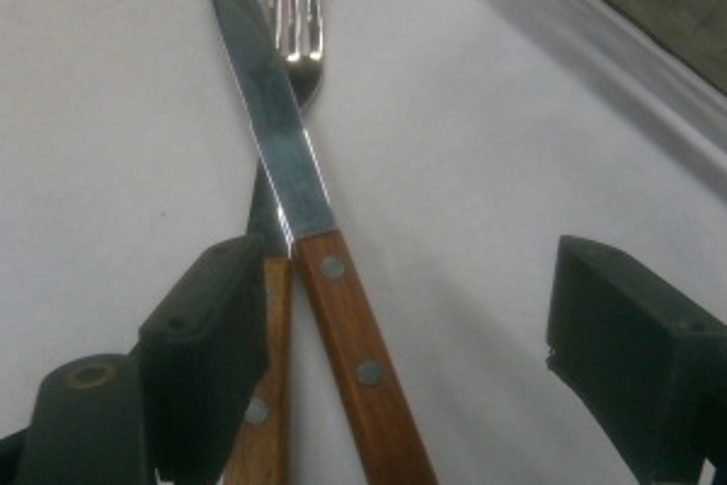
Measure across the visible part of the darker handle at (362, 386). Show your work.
Actual size ≈ 1.4 cm
Endpoints: (341, 394), (396, 374)
Apparent size = √((396 - 341)² + (394 - 374)²) = 59 px
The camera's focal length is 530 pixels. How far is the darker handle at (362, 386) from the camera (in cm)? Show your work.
Distance from the camera = focal length × actual size / apparent size = 530 × 1.4 / 59 = 12.6 cm
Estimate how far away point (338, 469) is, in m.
0.13
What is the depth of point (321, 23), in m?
0.17
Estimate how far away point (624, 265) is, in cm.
8.5
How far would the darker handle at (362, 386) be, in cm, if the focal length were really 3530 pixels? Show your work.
Distance from the camera = focal length × actual size / apparent size = 3530 × 1.4 / 59 = 83.8 cm
